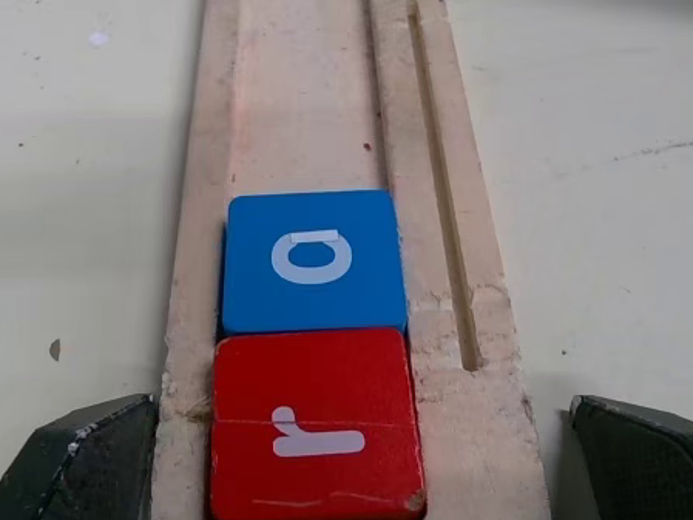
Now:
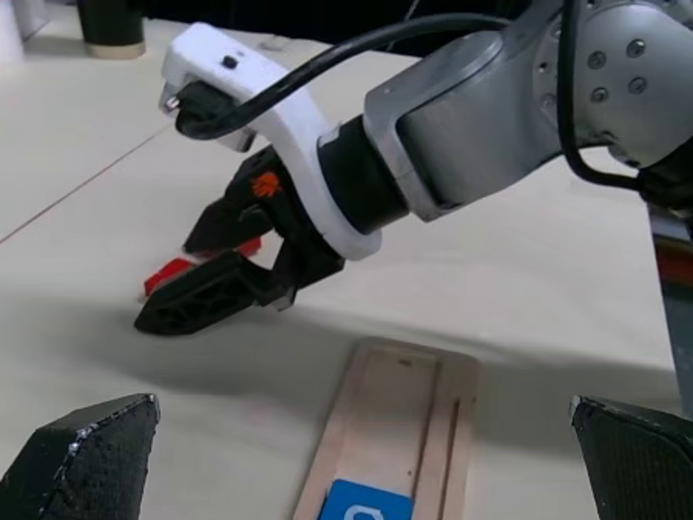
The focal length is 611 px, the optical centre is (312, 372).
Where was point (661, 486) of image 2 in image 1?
on the gripper
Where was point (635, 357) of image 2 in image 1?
out of view
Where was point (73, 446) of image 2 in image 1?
on the gripper
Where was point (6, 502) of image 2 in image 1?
on the gripper
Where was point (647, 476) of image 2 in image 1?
on the gripper
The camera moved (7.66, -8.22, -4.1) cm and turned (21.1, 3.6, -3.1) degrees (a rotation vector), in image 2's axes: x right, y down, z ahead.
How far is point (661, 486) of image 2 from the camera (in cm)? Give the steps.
In image 1: it moves with the camera, so can't triangulate
Depth by eye ≈ 7.7 cm
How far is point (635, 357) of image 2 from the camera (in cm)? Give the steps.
In image 1: out of view, so can't triangulate
Depth by eye ≈ 33.9 cm
